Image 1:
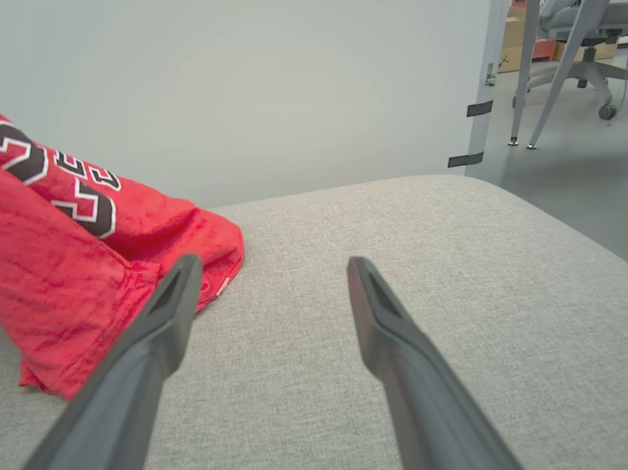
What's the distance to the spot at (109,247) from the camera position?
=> Roughly 26.2 centimetres.
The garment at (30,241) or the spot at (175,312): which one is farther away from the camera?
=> The garment at (30,241).
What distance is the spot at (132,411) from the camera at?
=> Roughly 6.0 centimetres.
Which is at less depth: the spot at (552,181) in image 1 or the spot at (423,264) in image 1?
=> The spot at (423,264) in image 1.
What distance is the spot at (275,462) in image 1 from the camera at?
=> Roughly 19.1 centimetres.
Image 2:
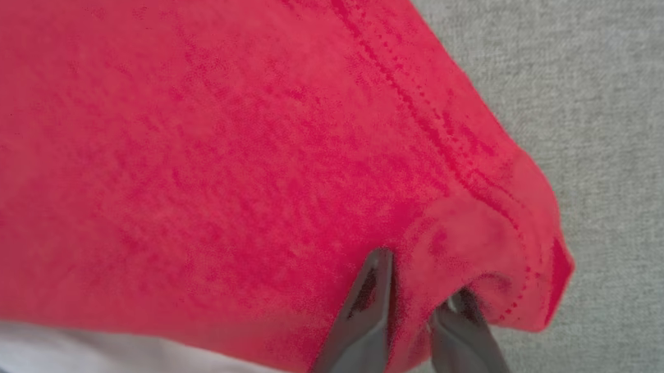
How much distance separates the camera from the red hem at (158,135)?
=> Roughly 11.9 centimetres.
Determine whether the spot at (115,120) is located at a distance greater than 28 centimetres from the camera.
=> No.
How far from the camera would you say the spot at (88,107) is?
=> Roughly 12.1 centimetres.
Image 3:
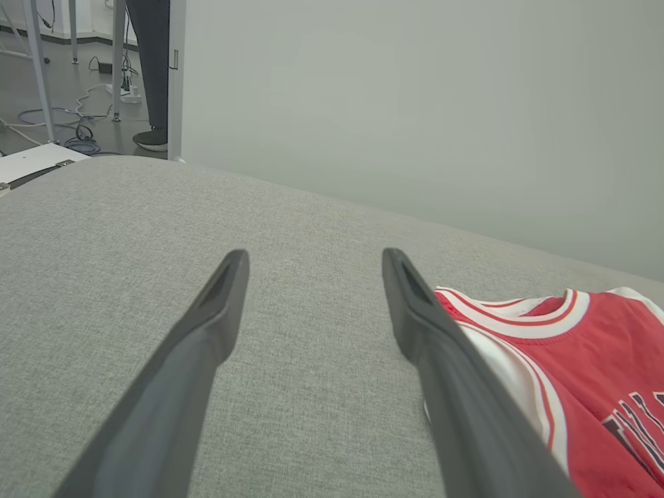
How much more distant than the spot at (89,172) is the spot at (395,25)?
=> Roughly 16.5 centimetres.
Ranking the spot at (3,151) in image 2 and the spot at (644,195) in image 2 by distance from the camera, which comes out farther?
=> The spot at (3,151) in image 2.
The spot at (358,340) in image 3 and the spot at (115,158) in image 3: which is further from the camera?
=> The spot at (115,158) in image 3.
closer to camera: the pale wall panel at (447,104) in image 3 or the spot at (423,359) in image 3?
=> The spot at (423,359) in image 3.
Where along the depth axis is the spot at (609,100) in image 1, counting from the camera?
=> Roughly 191.8 centimetres.
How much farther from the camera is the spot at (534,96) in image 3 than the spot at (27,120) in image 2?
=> 46.9 centimetres.
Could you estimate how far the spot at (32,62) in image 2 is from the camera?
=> Roughly 12.0 centimetres.
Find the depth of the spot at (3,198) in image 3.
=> Roughly 32.0 centimetres.
